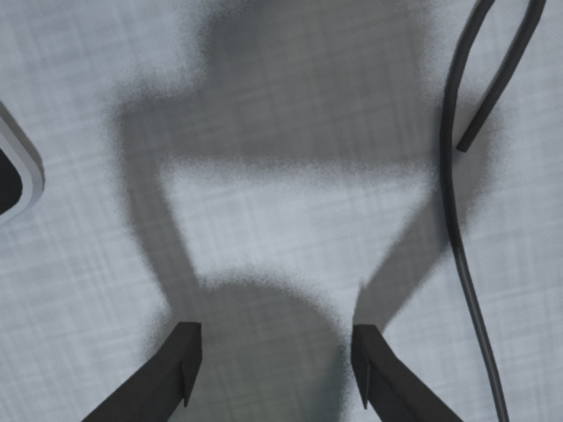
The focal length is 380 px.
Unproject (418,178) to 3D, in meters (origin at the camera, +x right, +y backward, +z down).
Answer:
(0.044, -0.122, -0.010)

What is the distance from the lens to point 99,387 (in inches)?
5.50

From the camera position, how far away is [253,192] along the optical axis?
0.12 metres

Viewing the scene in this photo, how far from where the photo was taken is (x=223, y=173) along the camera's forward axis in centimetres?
12.2

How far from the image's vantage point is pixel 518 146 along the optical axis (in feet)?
0.39

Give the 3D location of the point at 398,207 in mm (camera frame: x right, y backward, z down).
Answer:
(38, -124, -1)

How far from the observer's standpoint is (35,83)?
0.12m

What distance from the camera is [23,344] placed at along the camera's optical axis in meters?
0.14

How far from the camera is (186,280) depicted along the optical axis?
0.428 feet

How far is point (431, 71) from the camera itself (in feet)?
0.38

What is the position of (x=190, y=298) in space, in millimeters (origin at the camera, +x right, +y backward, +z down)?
(-31, -132, 30)

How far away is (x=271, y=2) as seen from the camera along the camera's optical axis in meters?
0.11
